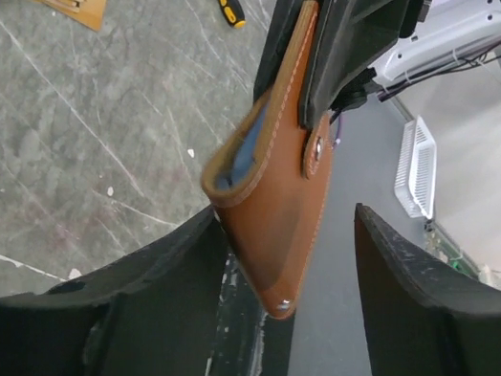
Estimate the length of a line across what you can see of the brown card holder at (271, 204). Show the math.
True size ≈ 8.4 cm
Edges: (243, 271), (310, 0)
Size in pixels = √((310 - 243)² + (271 - 0)²) = 279 px
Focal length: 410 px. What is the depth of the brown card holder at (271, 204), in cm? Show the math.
Depth = focal length · true size / size in pixels = 410 · 8.4 / 279 = 12.3 cm
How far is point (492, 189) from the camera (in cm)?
162.9
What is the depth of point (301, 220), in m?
0.148
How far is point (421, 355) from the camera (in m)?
0.060
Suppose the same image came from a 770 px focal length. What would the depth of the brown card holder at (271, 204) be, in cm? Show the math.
Depth = focal length · true size / size in pixels = 770 · 8.4 / 279 = 23.2 cm
